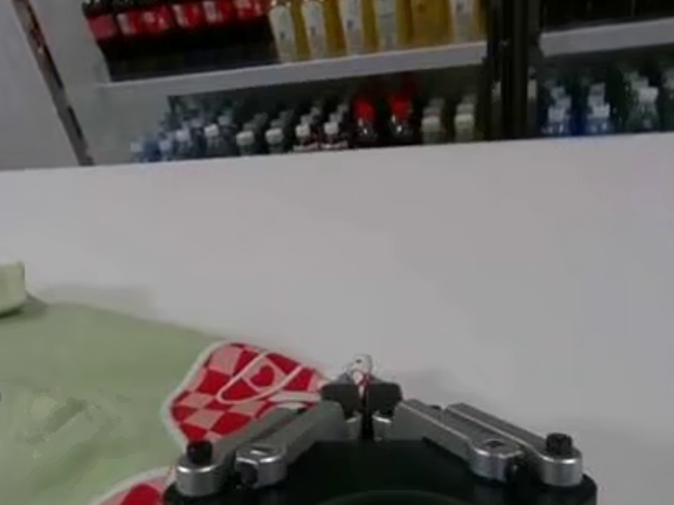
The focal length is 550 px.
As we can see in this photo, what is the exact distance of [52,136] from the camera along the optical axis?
218.4 cm

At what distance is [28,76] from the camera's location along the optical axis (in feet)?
6.797

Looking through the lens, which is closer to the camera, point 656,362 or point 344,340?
point 656,362

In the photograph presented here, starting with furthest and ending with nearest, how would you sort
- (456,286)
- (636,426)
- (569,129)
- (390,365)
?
1. (569,129)
2. (456,286)
3. (390,365)
4. (636,426)

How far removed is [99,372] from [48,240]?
0.189m

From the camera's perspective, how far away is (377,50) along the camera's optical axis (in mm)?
1129

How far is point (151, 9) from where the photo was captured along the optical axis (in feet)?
3.919

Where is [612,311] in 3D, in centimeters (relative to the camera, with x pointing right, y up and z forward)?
(12.8, -2.7, 25.0)

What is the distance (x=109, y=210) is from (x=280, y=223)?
16.1cm

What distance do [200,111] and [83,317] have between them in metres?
1.283

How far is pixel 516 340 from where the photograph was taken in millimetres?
244

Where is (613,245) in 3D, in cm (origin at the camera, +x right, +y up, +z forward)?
(15.1, 0.4, 29.5)

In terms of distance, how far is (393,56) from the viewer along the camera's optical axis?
1.093 m

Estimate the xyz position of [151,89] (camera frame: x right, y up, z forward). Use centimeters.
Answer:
(-42.3, 36.9, 126.9)

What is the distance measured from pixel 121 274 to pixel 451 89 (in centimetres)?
110.8

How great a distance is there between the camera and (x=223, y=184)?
453 mm

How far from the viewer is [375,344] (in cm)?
25.8

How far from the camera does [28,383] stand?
0.270 metres

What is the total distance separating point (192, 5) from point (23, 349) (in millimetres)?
1048

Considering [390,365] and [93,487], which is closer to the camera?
[93,487]

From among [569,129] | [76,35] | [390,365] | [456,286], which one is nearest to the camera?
[390,365]

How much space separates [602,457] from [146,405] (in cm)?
18.9

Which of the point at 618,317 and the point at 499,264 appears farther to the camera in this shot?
the point at 499,264
